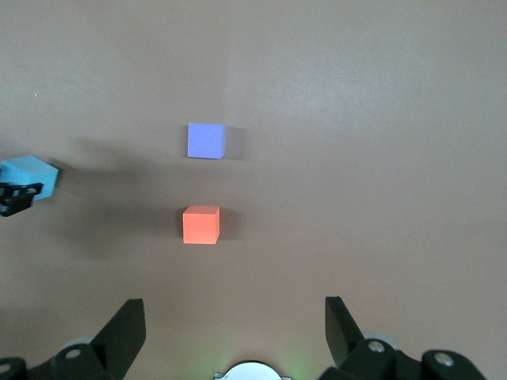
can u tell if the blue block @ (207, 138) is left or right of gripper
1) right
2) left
2
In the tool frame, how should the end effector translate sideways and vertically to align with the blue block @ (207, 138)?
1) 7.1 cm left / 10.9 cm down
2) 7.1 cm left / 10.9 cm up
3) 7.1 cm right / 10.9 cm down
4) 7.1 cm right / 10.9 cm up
2
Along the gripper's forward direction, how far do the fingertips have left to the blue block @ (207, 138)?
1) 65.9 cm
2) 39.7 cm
2
